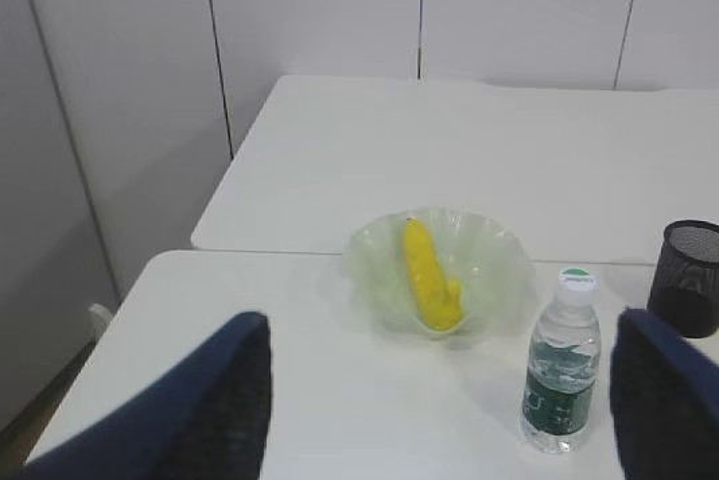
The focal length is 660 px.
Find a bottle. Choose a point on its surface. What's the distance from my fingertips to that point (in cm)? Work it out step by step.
Where the fingertips would meet: pixel (441, 357), depth ≈ 12.0 cm
Bottle: pixel (560, 360), depth ≈ 55.1 cm
Forward = object depth - fingertip depth = 55.1 - 12.0 = 43.1 cm
Right of the fingertips ≈ 10.7 cm
Down from the fingertips ≈ 11.5 cm
Distance = sqrt(forward^2 + right^2 + down^2) = sqrt(43.1^2 + 10.7^2 + 11.5^2) = 45.9 cm
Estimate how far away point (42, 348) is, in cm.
143.9
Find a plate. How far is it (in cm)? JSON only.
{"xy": [376, 274], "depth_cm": 78.1}
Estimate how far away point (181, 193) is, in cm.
151.8
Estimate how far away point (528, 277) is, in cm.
75.3
